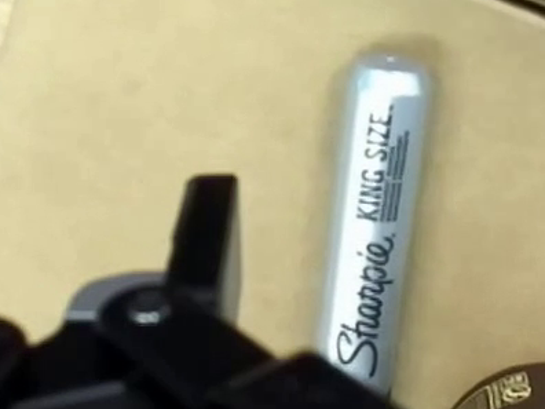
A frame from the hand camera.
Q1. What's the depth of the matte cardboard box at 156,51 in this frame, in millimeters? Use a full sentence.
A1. The distance from the camera to the matte cardboard box at 156,51 is 246 millimeters.

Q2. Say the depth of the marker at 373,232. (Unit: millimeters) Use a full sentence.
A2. In this image, the depth of the marker at 373,232 is roughly 246 millimeters.

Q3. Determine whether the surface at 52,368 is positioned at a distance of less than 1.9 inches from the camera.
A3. No

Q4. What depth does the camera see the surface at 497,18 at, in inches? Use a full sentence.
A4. The distance from the camera to the surface at 497,18 is 9.5 inches.

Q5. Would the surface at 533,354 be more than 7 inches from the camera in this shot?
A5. Yes

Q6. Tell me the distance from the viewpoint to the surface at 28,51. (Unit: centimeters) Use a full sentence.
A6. The surface at 28,51 has a depth from the camera of 24.7 centimeters.

